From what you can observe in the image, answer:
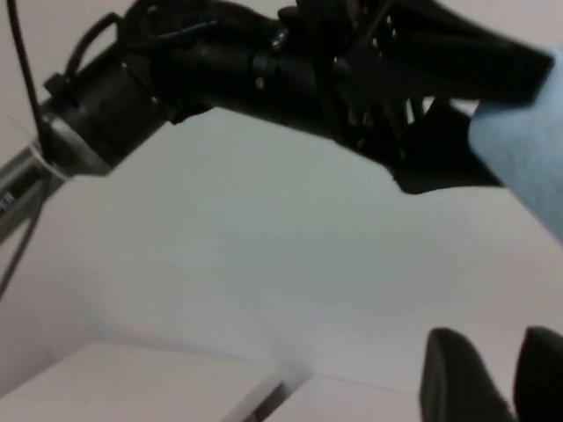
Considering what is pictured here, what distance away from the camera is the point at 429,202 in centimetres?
65.3

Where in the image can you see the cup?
(523, 154)

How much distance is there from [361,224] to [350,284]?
0.097 metres

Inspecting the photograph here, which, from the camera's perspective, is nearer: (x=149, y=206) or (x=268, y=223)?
(x=268, y=223)

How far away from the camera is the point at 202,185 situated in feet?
2.844

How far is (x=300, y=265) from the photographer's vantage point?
2.633 ft

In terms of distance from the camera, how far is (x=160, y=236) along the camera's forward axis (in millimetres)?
969

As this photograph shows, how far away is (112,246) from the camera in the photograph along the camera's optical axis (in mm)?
1061

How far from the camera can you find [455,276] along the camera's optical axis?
2.159 ft

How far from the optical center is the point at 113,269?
108.6 centimetres

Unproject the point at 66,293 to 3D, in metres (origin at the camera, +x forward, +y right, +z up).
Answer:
(1.218, -0.482, -0.156)

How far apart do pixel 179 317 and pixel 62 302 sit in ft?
1.256

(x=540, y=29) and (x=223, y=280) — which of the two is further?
(x=223, y=280)

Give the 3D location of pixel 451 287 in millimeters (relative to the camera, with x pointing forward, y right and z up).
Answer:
(666, 219, -79)

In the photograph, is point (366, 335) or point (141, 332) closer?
point (366, 335)

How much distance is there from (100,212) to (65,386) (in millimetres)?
355

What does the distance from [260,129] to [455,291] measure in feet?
1.143

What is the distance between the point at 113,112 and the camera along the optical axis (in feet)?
1.097
